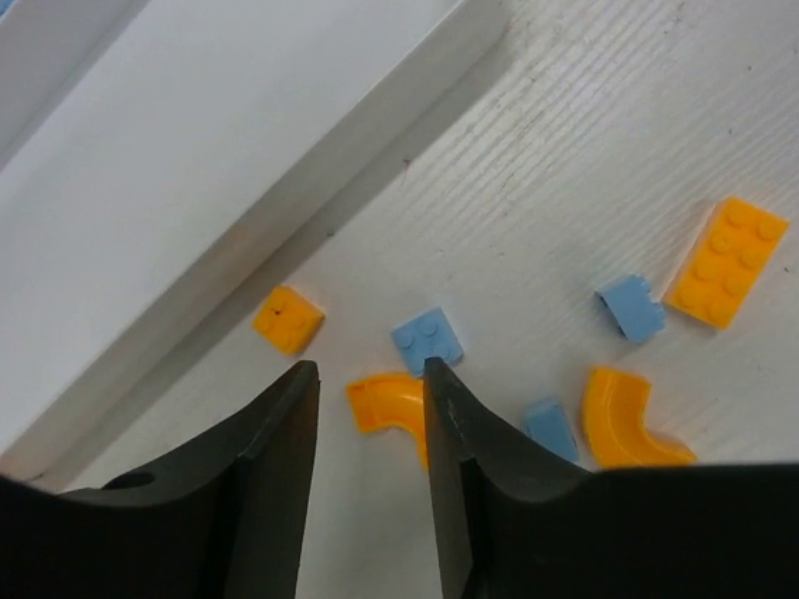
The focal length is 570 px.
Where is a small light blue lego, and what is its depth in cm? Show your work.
Position in the image: (423, 338)
Edge pixels: (404, 357), (452, 332)
Apparent size = √((452 − 404)² + (357 − 332)²) = 54 px
True size ≈ 1.7 cm
Distance from the camera = focal length × true size ÷ apparent size = 570 × 1.7 ÷ 54 = 17.9 cm
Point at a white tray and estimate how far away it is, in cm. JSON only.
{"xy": [270, 69], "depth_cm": 18.3}
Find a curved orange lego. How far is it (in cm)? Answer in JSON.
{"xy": [621, 441], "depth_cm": 15.5}
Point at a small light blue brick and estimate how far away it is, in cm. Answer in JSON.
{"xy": [548, 426], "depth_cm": 15.4}
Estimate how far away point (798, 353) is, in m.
0.151
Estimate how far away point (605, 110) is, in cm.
16.0
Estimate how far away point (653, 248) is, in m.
0.159
